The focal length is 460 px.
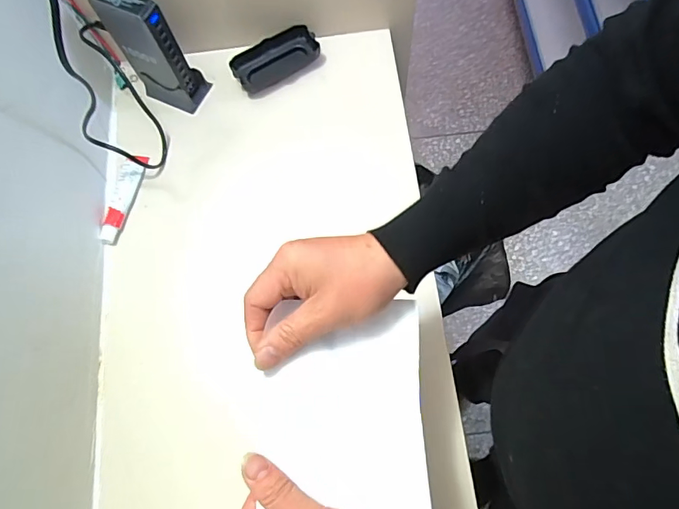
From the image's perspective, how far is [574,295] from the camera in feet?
0.987

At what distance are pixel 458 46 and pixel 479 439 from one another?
134.2 cm

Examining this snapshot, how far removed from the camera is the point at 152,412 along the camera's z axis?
495mm

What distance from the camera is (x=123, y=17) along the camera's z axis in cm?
49.6

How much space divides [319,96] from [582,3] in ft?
3.909

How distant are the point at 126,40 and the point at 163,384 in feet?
1.264

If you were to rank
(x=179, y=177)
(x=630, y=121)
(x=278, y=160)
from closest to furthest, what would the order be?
(x=630, y=121), (x=179, y=177), (x=278, y=160)

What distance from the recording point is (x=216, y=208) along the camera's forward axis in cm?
59.5

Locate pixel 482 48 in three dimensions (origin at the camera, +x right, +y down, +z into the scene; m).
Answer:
(0.521, -0.748, 1.692)

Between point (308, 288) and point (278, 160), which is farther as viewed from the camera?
point (278, 160)

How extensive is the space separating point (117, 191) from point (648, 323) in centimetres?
54.7

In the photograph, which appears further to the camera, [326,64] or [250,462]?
[326,64]

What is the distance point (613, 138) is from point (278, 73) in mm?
434

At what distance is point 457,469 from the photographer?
0.453 metres

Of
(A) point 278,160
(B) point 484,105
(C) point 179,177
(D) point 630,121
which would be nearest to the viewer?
(D) point 630,121

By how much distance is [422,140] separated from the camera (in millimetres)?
1549

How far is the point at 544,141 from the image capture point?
0.311m

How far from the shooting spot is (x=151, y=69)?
0.565 meters

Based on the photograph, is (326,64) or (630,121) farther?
(326,64)

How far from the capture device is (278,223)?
0.631 m

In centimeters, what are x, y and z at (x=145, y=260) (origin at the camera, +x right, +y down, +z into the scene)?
(-22.8, 0.7, 54.9)

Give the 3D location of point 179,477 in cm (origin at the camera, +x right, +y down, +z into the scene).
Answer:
(-16.3, 22.9, 47.1)

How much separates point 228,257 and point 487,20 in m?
1.611
